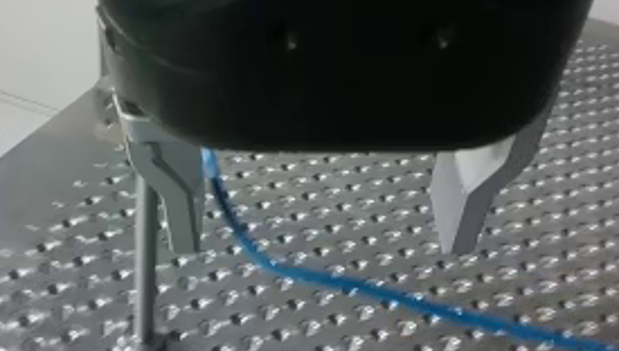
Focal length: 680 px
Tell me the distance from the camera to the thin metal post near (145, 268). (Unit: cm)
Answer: 25.2
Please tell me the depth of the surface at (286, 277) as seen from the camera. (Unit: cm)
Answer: 32.8
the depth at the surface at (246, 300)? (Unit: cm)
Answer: 31.3
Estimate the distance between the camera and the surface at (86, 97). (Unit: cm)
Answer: 42.9
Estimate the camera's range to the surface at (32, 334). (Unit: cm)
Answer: 27.7
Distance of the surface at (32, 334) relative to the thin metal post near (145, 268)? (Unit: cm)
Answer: 6.7
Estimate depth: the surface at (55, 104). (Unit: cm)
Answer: 155.1
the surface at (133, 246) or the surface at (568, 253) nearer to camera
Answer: surface at (133, 246)
